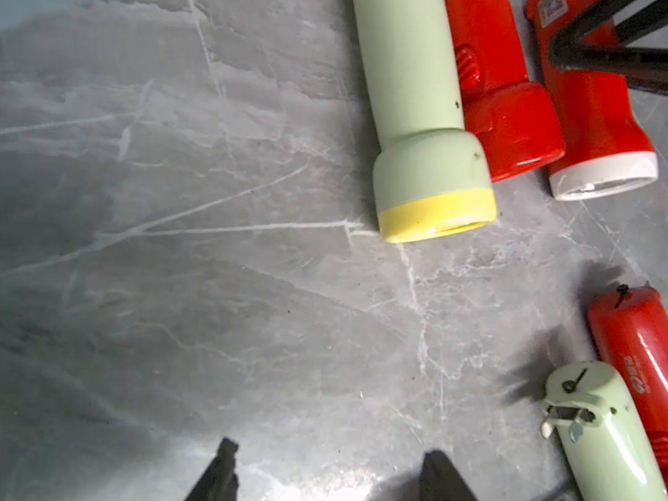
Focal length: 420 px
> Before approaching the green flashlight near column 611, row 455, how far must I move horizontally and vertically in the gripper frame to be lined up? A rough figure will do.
13 centimeters right; 8 centimeters down
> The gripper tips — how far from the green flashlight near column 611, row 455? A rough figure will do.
16 centimeters
